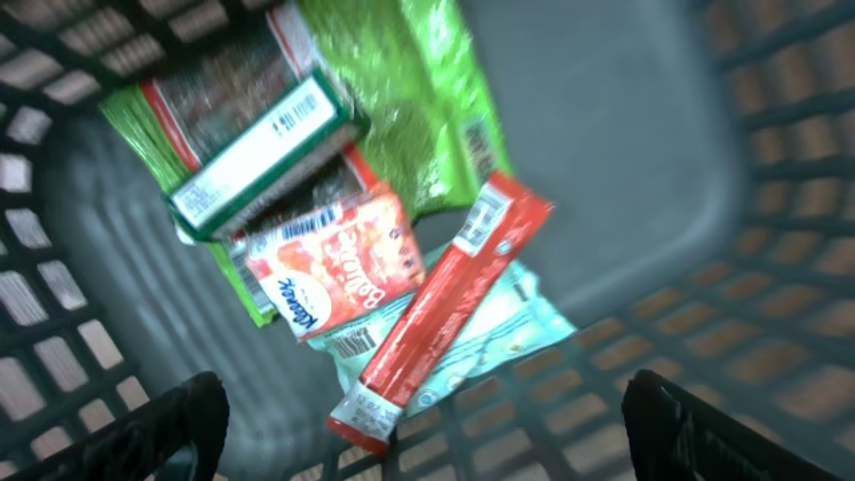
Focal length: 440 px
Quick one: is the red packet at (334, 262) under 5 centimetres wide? no
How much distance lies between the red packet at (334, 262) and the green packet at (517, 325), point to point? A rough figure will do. roughly 10 centimetres
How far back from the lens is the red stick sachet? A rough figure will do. roughly 20 centimetres
